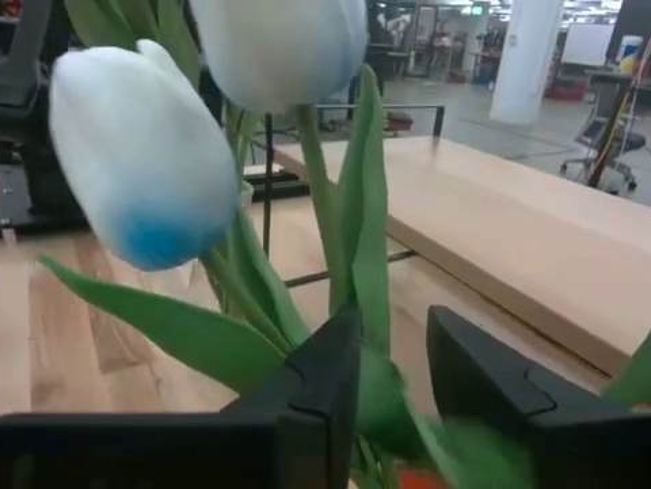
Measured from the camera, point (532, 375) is 7 centimeters away.
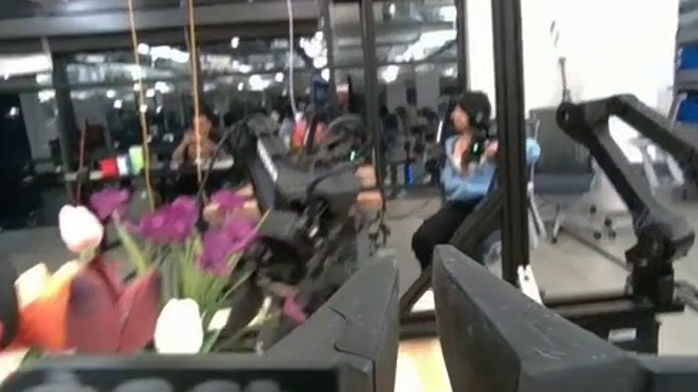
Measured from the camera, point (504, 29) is 66 centimeters away.
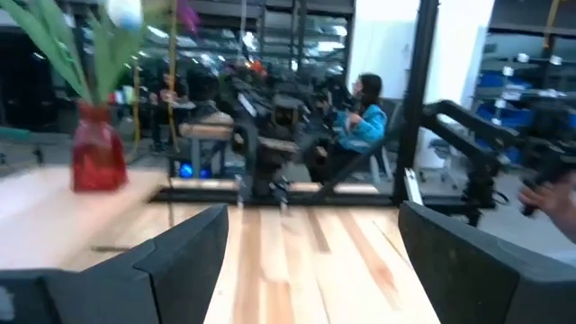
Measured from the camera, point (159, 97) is 384 centimeters away.
